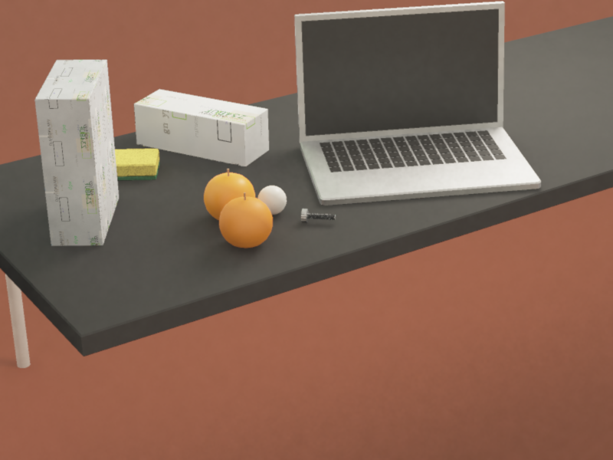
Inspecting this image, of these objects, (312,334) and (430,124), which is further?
(312,334)

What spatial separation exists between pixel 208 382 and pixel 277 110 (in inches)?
34.93

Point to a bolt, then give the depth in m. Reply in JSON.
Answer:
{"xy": [313, 216], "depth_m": 1.895}

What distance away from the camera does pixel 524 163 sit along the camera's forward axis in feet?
6.686

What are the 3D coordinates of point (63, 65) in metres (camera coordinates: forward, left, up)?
(1.874, 0.328, 0.221)

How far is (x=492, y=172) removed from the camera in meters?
2.011

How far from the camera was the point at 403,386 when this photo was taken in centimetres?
295.1

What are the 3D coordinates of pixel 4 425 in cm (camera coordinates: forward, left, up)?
(285.1, 62.0, -40.0)

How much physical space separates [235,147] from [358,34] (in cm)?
25.1

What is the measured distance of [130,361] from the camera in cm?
306.3

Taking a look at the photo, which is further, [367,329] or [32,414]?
[367,329]

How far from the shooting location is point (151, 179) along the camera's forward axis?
6.693ft

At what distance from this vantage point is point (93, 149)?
1.791 metres

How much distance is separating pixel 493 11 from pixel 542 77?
12.79 inches

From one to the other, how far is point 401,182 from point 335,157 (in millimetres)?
129

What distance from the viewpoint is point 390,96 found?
83.63 inches

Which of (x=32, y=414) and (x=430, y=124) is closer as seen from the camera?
(x=430, y=124)

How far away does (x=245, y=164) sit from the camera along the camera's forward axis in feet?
6.805
